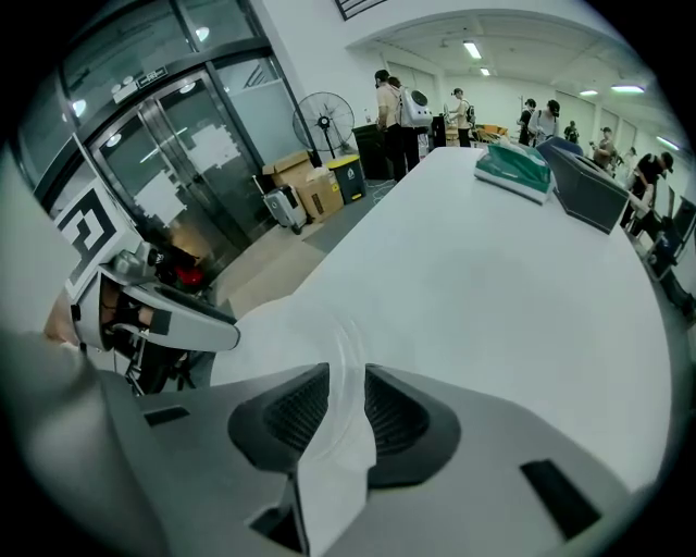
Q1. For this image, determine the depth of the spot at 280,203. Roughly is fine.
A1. Around 1.5 meters.

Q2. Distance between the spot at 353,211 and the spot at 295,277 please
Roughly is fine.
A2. Around 1.1 meters.

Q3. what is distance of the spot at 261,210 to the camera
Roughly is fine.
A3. Around 2.0 meters.

